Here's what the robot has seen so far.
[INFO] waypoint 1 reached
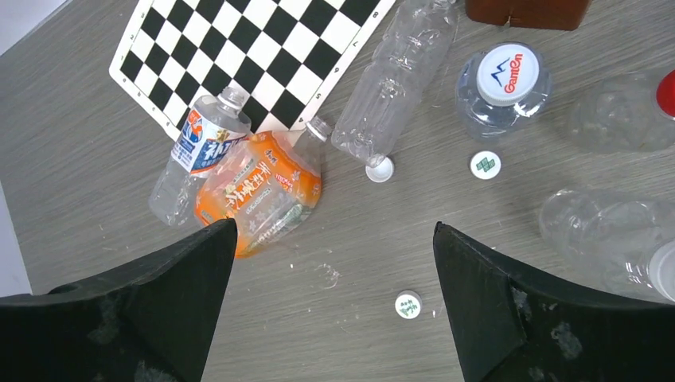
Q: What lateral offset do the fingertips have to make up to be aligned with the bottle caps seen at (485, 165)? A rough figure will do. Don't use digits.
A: One hundred fifty-one millimetres right
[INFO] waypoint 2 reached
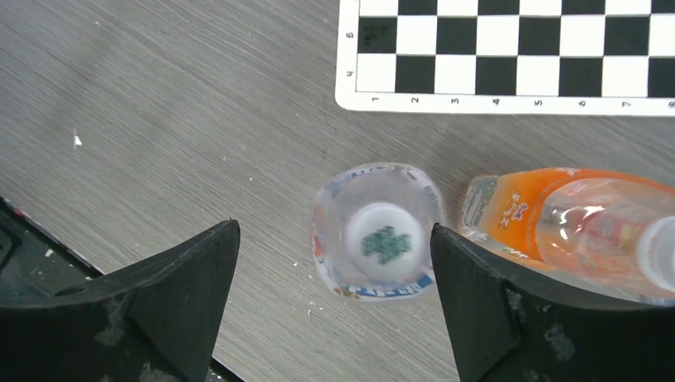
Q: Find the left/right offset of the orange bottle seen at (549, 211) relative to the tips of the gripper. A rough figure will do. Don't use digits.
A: One hundred nine millimetres right
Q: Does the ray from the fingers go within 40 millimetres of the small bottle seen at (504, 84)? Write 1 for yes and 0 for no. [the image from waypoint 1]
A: 0
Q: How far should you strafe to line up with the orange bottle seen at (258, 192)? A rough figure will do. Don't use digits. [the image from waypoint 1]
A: Ninety-three millimetres left
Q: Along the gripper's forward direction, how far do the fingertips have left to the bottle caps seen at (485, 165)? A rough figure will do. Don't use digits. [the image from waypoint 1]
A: One hundred sixty-two millimetres
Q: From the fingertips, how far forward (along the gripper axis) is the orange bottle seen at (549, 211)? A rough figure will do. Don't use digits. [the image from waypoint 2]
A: Twenty millimetres
